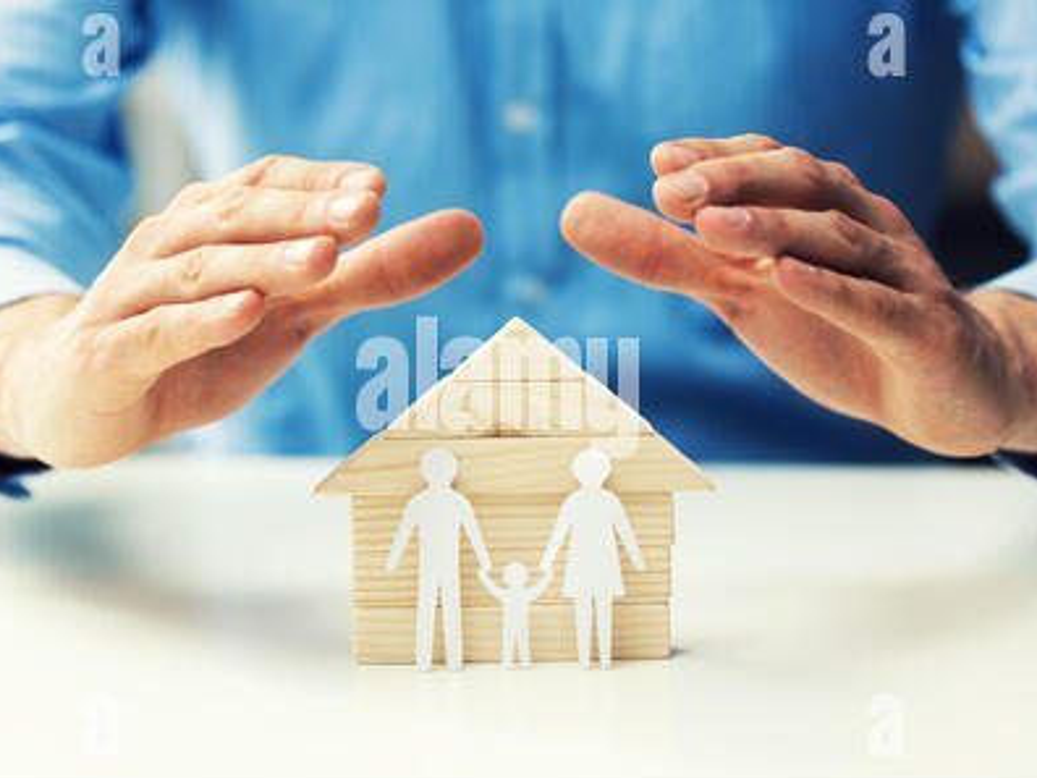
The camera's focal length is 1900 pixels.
Query: How long does the child figure located at 517,609 measure from end to end, in cm? Just the number.
Result: 3.1
Query: How long does the house roof measure from end to end, in cm? Just the number.
Result: 11.5
Query: How long does the mother figure located at 593,551 measure from end to end, in cm? Just the number.
Result: 6.5
